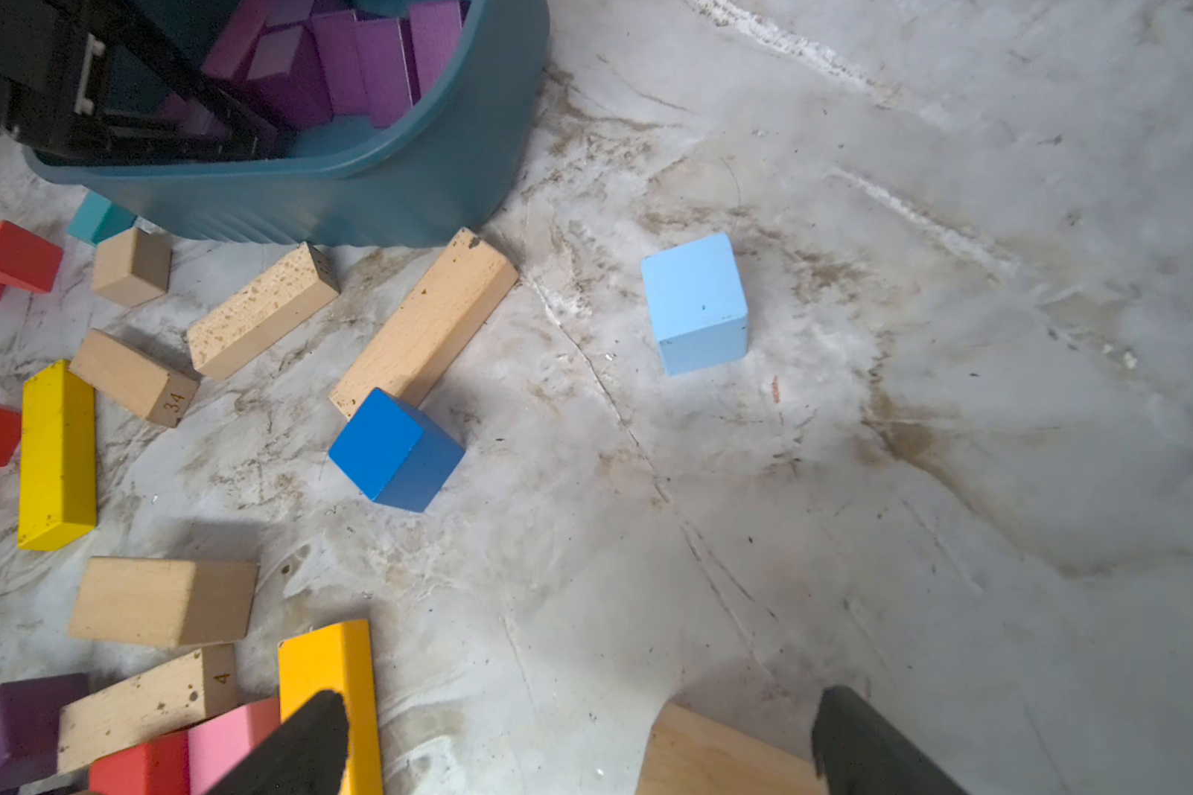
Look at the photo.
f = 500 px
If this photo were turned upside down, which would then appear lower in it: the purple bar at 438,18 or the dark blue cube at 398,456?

the purple bar

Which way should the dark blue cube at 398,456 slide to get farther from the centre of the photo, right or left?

left

